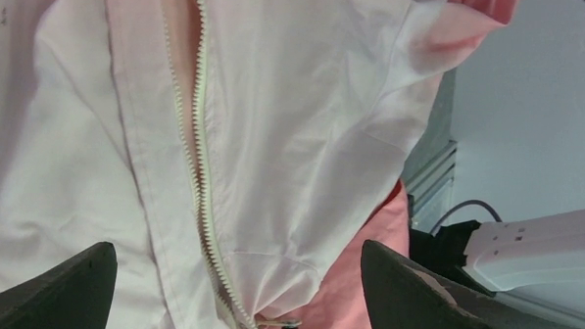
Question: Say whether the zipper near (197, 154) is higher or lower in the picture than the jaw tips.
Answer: higher

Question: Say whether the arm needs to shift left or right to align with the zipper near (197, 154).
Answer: left

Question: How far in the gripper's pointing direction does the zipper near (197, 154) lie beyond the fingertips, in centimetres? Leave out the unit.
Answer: 12.5

